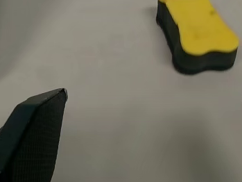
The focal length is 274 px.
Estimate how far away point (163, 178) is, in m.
0.124
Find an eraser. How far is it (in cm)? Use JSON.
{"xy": [198, 31], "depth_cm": 17.0}
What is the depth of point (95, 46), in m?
0.191
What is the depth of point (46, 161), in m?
0.081
